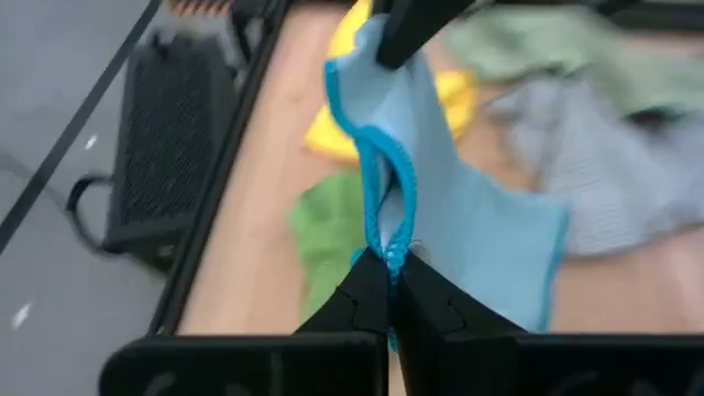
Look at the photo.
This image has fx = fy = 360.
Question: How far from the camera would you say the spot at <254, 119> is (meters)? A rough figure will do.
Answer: The spot at <254, 119> has a depth from the camera of 0.48 m.

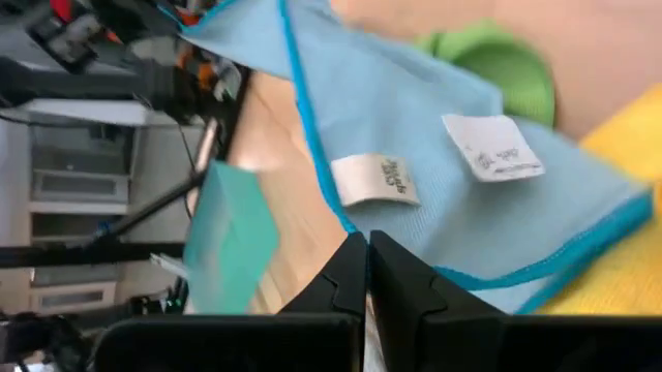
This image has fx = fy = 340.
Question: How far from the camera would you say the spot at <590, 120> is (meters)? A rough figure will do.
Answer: The spot at <590, 120> has a depth from the camera of 0.20 m.

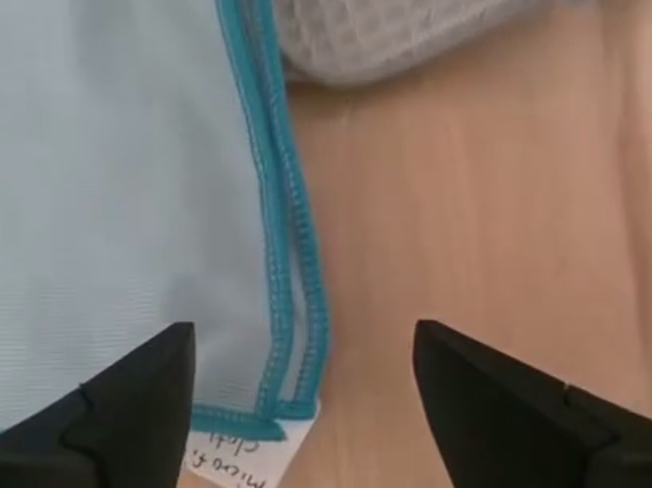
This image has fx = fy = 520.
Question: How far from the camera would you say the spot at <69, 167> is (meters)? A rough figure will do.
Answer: The spot at <69, 167> has a depth from the camera of 0.14 m.

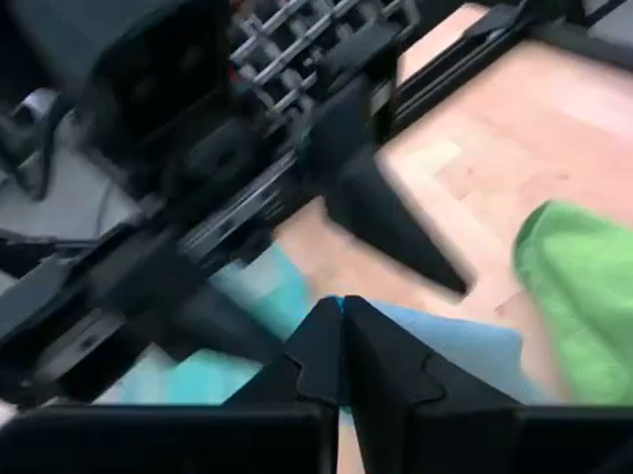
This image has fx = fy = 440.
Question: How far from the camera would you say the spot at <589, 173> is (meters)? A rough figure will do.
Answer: The spot at <589, 173> has a depth from the camera of 0.41 m.

